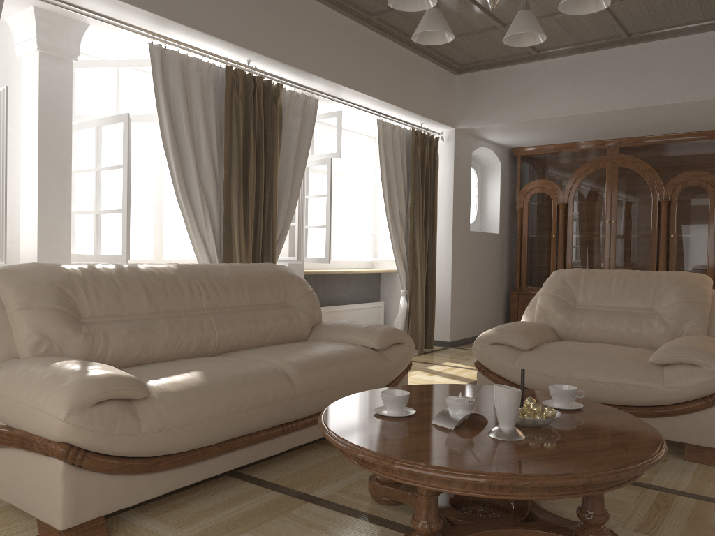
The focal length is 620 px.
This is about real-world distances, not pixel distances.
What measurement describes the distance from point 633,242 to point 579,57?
221 cm

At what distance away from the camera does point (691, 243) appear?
6.47 m

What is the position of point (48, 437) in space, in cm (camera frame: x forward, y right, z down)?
(195, -97, 53)

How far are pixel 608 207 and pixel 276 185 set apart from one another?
4.23 metres

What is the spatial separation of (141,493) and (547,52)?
5225 mm

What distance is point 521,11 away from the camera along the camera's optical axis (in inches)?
93.7

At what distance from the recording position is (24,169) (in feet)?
11.9

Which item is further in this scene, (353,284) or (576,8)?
(353,284)

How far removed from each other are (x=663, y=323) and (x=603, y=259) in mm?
3689

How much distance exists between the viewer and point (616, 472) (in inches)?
66.0

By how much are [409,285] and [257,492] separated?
376 centimetres

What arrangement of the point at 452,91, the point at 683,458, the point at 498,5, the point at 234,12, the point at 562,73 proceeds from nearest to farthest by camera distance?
the point at 683,458
the point at 234,12
the point at 498,5
the point at 562,73
the point at 452,91

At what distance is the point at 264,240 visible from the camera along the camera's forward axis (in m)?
4.43

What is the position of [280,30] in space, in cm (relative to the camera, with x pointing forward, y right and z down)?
(433, -54, -166)

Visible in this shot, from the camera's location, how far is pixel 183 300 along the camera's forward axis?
3.00 m

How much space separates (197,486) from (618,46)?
5.08 m

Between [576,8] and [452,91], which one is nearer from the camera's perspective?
[576,8]

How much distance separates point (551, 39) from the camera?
5.49m

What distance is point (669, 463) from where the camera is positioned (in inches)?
115

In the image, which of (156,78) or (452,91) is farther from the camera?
(452,91)

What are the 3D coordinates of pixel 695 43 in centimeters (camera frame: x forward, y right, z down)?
(516, 282, -187)

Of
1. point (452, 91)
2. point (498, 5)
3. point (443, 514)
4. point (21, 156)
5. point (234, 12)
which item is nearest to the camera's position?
point (443, 514)

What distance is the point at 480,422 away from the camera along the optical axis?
2124mm
